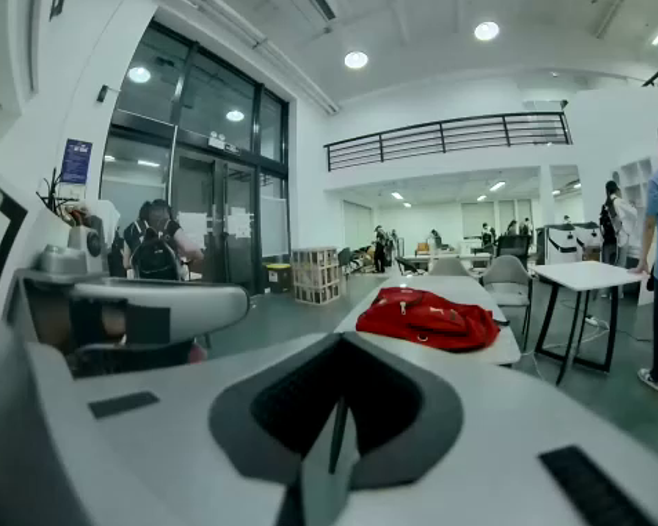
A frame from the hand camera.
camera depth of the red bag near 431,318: 0.7 m.
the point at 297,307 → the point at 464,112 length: 5.3 m.
